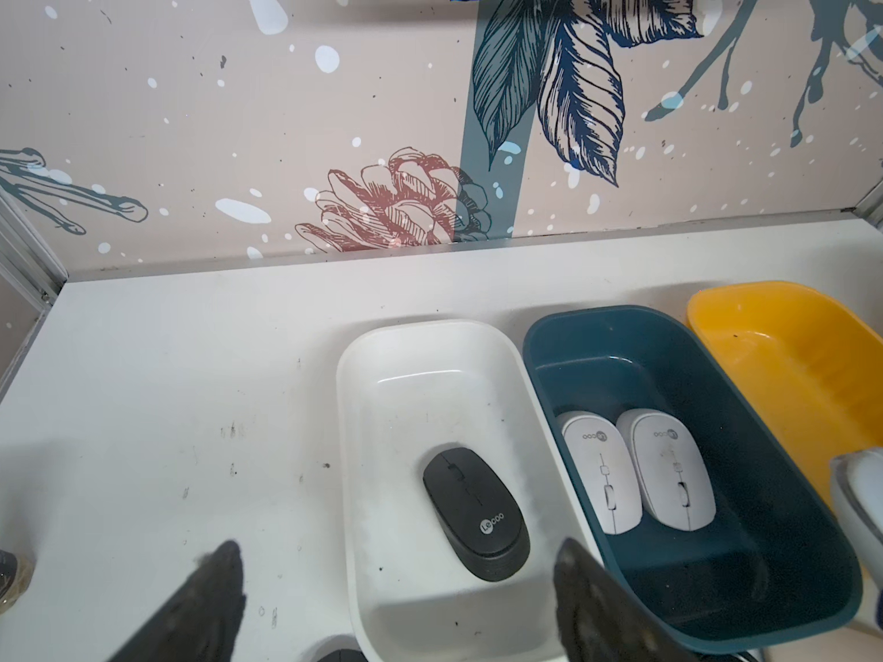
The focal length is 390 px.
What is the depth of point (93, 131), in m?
0.409
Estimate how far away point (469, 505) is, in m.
0.301
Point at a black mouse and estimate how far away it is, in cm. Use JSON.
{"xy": [480, 515], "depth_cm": 29.5}
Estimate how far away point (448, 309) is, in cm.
46.2
